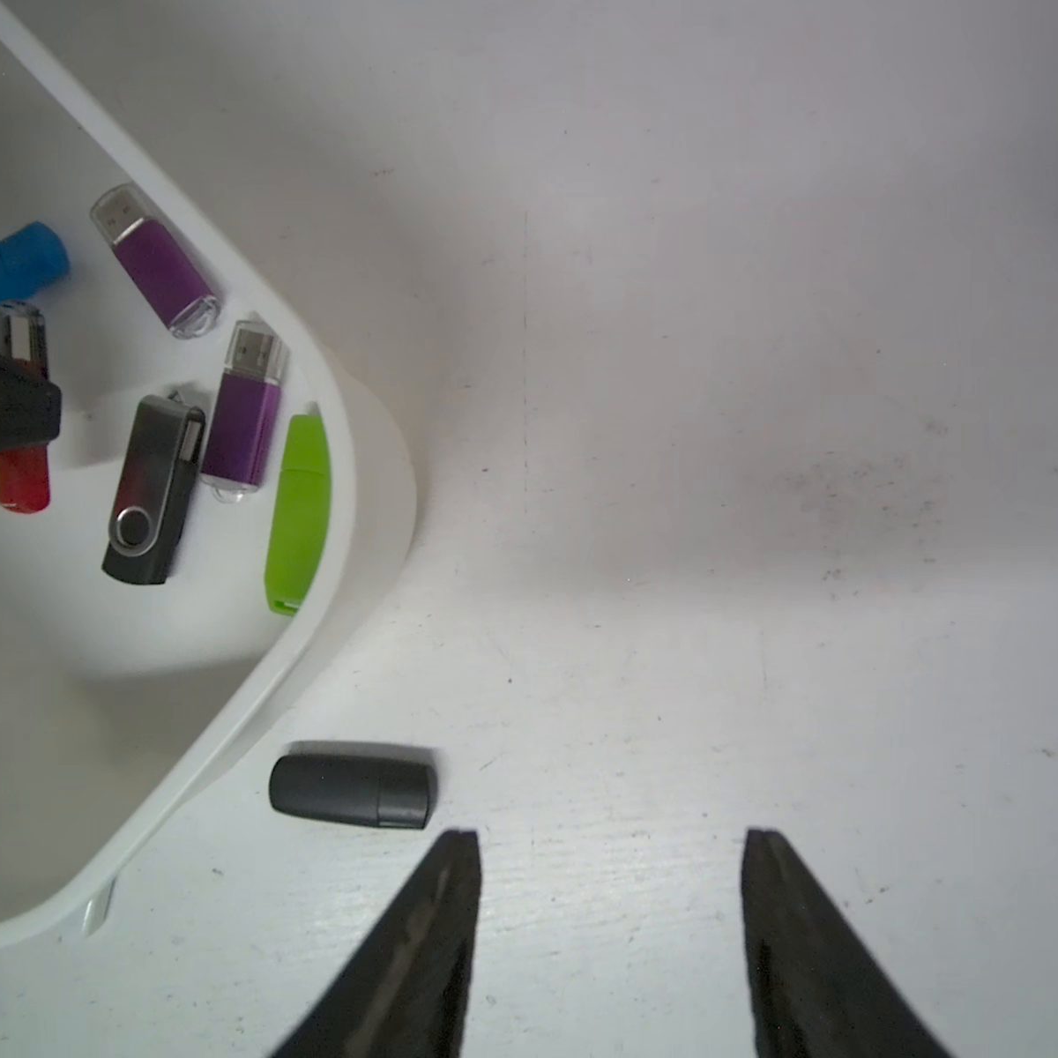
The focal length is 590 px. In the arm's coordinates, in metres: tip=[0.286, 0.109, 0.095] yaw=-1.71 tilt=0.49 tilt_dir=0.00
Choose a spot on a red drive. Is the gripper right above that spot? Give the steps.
Red drive: pixel (9, 328)
Going straight down, the gripper lands at: (617, 708)
Offset right in the image ≈ -0.182 m
Offset up in the image ≈ 0.107 m
Image right, in the arm's axes = (cos(yaw), sin(yaw)) = (cos(-1.71), sin(-1.71)) = (-0.139, -0.990)
Image up, in the arm's axes = (-sin(yaw), cos(yaw)) = (0.990, -0.139)
Move = offset right × image right + offset up × image up = -0.182 × (-0.139, -0.990) + 0.107 × (0.990, -0.139) = (0.131, 0.165) m
Goal = tip + move = (0.286, 0.109) + (0.131, 0.165) = (0.417, 0.274) m
Length of the move = √(0.131² + 0.165²) = 0.211 m
Lined up (within 0.02 m)? 0.211 ≥ 0.02, so no
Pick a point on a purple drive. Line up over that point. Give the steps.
Purple drive: pixel (150, 255)
Going straight down, the gripper lands at: (617, 708)
Offset right in the image ≈ -0.151 m
Offset up in the image ≈ 0.134 m
Image right, in the arm's axes = (cos(yaw), sin(yaw)) = (cos(-1.71), sin(-1.71)) = (-0.139, -0.990)
Image up, in the arm's axes = (-sin(yaw), cos(yaw)) = (0.990, -0.139)
Move = offset right × image right + offset up × image up = -0.151 × (-0.139, -0.990) + 0.134 × (0.990, -0.139) = (0.154, 0.131) m
Goal = tip + move = (0.286, 0.109) + (0.154, 0.131) = (0.440, 0.240) m
Length of the move = √(0.154² + 0.131²) = 0.202 m
Lined up to begin with (within 0.02 m)? 0.202 ≥ 0.02, so no
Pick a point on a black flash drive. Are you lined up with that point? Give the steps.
Black flash drive: pixel (162, 457)
Going straight down, the gripper lands at: (617, 708)
Offset right in the image ≈ -0.142 m
Offset up in the image ≈ 0.073 m
Image right, in the arm's axes = (cos(yaw), sin(yaw)) = (cos(-1.71), sin(-1.71)) = (-0.139, -0.990)
Image up, in the arm's axes = (-sin(yaw), cos(yaw)) = (0.990, -0.139)
Move = offset right × image right + offset up × image up = -0.142 × (-0.139, -0.990) + 0.073 × (0.990, -0.139) = (0.092, 0.130) m
Goal = tip + move = (0.286, 0.109) + (0.092, 0.130) = (0.378, 0.239) m
Length of the move = √(0.092² + 0.130²) = 0.159 m
Lined up (within 0.02 m)? 0.159 ≥ 0.02, so no
